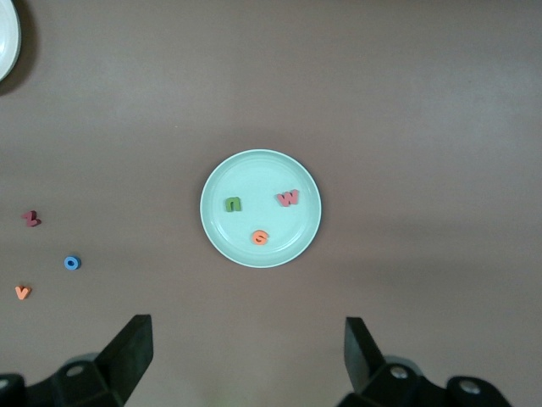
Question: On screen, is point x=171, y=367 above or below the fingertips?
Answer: Below.

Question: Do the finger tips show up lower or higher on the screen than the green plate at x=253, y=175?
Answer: Lower.

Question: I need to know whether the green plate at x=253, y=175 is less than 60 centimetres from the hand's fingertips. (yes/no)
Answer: Yes.

